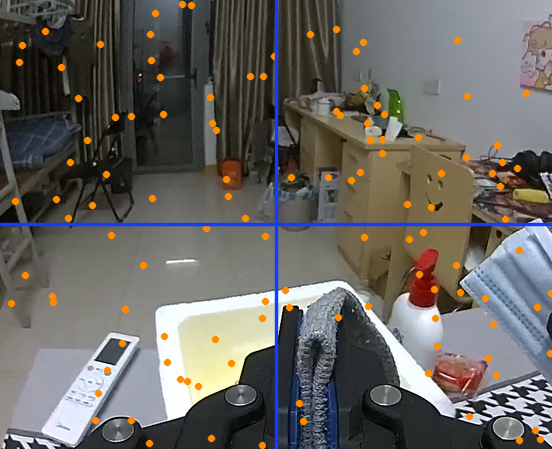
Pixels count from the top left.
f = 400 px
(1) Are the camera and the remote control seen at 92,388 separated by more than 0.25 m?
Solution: Yes.
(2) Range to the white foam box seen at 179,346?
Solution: Close to 0.28 m.
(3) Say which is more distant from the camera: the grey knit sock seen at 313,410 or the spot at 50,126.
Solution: The spot at 50,126 lies farther out.
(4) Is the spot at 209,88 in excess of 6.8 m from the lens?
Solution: No.
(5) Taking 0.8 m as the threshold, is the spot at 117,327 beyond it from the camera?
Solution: Yes.
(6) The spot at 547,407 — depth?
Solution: Depth: 0.37 m.
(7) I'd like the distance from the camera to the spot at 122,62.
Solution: I'd say 3.35 m.
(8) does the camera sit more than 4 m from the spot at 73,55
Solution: No.
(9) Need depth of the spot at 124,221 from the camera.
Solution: 2.74 m.
